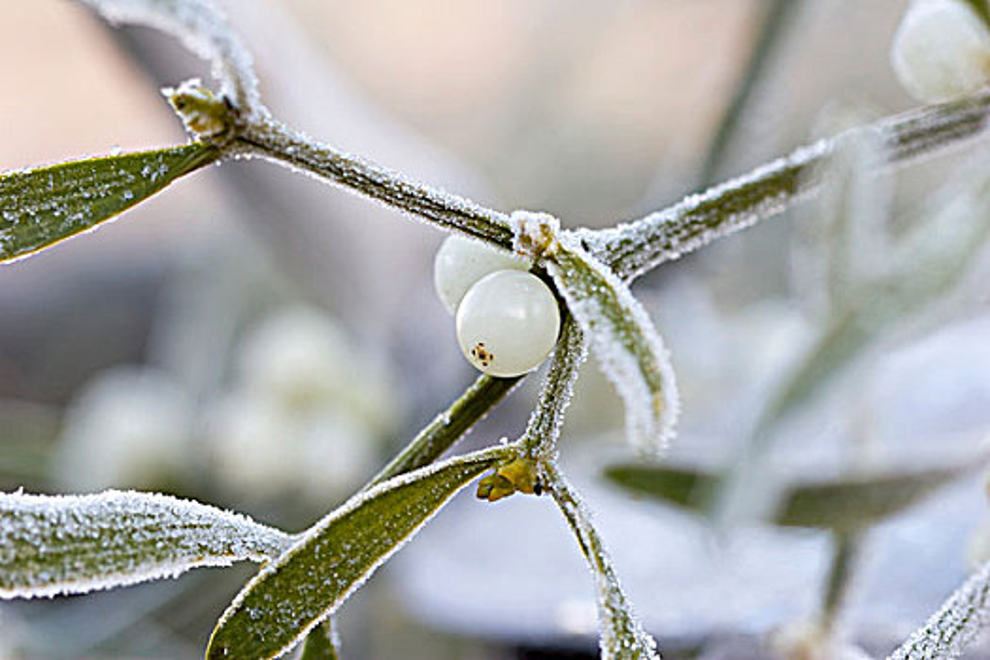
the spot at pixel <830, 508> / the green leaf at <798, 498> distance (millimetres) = 5
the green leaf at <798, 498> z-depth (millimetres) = 210
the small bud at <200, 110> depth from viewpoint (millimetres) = 132
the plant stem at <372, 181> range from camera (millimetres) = 132
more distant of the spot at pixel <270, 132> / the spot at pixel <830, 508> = spot at pixel <830, 508>
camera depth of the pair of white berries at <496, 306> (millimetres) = 138
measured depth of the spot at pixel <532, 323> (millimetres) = 138
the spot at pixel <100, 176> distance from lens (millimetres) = 137
